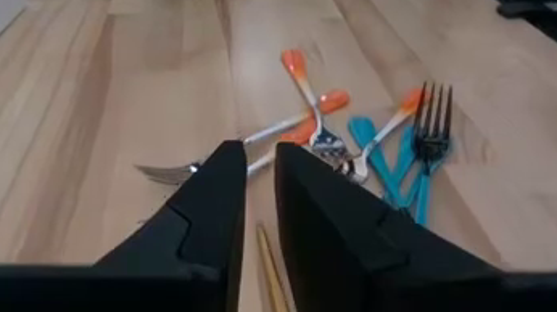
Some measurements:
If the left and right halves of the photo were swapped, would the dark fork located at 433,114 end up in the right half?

no

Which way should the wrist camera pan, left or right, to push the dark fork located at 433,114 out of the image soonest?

left

